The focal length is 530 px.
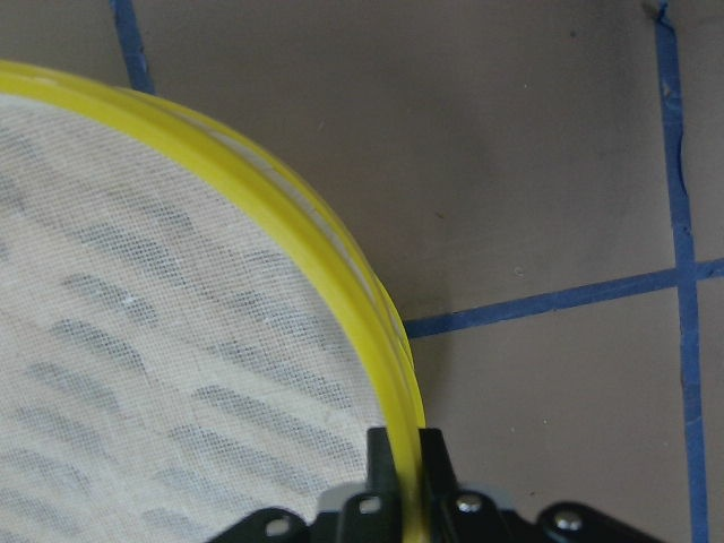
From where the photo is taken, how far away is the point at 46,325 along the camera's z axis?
0.159m

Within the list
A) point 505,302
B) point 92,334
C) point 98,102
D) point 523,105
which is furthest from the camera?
point 505,302

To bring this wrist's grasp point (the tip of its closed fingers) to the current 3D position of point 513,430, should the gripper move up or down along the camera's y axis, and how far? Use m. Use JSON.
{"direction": "down", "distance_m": 0.029}

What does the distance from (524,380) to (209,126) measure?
211 millimetres

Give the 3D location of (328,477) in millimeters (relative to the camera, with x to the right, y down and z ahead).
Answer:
(-11, 65, 165)

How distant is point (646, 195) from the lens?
260 millimetres

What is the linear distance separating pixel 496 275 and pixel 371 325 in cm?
15.3

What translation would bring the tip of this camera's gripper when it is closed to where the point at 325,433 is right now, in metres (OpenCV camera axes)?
(-0.024, -0.008, 0.002)

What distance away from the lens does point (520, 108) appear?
250mm

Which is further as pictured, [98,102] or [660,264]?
[660,264]

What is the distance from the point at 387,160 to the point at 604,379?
0.539ft

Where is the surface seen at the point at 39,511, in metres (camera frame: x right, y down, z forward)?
(-0.106, 0.078, 0.170)

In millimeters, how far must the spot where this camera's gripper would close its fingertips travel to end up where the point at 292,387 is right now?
40

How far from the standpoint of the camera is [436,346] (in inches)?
10.82

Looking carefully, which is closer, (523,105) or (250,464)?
(250,464)

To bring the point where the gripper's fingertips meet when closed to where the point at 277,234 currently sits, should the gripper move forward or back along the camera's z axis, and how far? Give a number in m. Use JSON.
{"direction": "back", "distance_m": 0.036}

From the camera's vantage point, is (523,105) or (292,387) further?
(523,105)

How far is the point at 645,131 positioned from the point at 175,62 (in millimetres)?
224

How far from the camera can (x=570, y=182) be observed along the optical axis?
0.258 metres

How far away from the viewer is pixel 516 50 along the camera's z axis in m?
0.244

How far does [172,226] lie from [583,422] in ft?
0.788

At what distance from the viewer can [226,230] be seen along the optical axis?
0.492 feet

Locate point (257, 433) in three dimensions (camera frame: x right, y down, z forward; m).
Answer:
(-0.033, 0.051, 0.164)

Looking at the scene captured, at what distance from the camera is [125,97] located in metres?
0.120

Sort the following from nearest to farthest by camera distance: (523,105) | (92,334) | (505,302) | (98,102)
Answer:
1. (98,102)
2. (92,334)
3. (523,105)
4. (505,302)

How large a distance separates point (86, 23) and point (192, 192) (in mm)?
150

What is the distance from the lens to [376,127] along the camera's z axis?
250 mm
